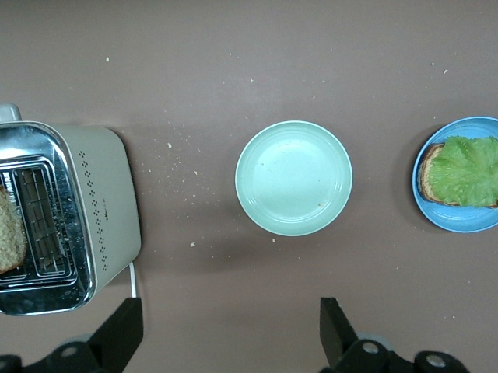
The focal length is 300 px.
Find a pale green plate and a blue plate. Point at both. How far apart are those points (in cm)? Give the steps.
Pale green plate: at (294, 177), depth: about 53.2 cm
Blue plate: at (459, 221), depth: about 53.3 cm
Gap across the image: about 30.6 cm
Depth gap = 53.3 - 53.2 = 0.1 cm
Straight-line distance = sqrt(gap across the image^2 + depth gap^2) = sqrt(30.6^2 + 0.1^2) = 30.6 cm
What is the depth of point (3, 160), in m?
0.358
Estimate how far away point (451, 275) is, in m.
0.560
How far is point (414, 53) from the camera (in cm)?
49.9
